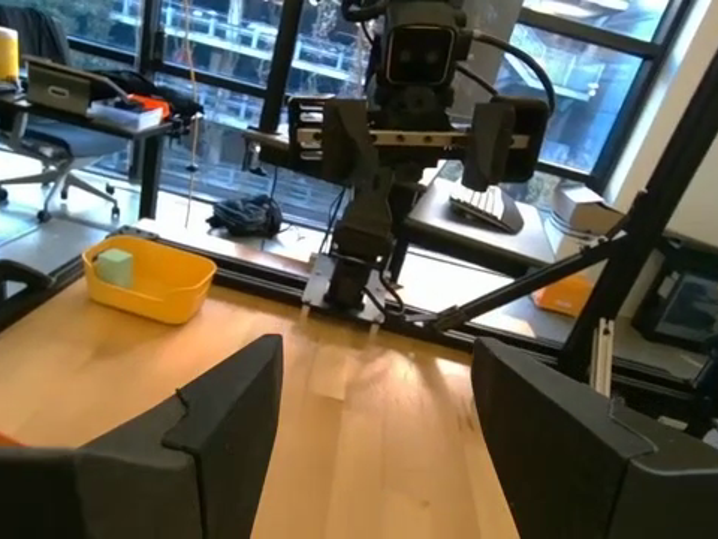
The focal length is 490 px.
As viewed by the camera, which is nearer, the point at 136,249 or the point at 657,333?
the point at 136,249

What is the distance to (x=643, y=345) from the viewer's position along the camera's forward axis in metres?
3.05

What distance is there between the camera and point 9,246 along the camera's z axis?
2296 mm

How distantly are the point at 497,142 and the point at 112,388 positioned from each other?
1.389 feet

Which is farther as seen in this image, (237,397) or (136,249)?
(136,249)

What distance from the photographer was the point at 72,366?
481mm

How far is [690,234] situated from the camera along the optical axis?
285.2 centimetres

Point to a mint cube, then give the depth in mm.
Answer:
[115, 268], 582 mm

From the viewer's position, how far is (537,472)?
7.8 cm

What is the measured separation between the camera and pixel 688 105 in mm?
609

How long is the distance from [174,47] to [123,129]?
5.754 feet

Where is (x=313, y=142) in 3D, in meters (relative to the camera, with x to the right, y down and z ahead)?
(-0.036, -0.100, 0.381)

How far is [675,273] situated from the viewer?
3064 mm

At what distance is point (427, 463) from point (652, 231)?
42.5 centimetres

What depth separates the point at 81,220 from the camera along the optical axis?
108.37 inches

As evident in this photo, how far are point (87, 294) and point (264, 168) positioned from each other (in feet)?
2.09

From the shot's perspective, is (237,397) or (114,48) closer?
(237,397)

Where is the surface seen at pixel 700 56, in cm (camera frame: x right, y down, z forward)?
(184.3, -115.1, 268.9)
